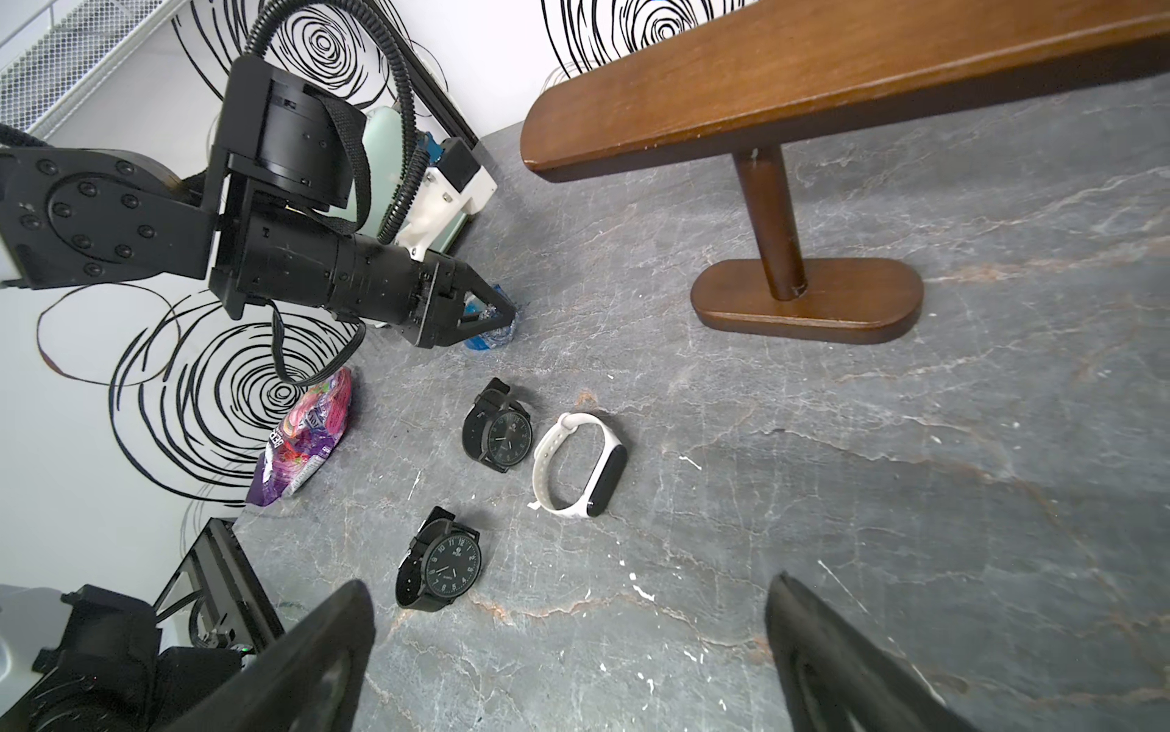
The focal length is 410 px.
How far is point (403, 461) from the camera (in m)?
0.407
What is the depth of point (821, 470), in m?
0.209
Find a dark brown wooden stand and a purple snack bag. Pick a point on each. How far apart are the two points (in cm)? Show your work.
Dark brown wooden stand: at (843, 301), depth ≈ 22.8 cm
Purple snack bag: at (311, 430), depth ≈ 48.0 cm
Difference in the image plane ≈ 47.0 cm
Depth difference = 48.0 − 22.8 = 25.2 cm
Straight-line distance = √(difference in the image plane² + depth difference²) = √(47.0² + 25.2²) = 53.3 cm
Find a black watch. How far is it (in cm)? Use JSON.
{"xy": [497, 425], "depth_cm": 30.3}
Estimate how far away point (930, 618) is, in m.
0.163
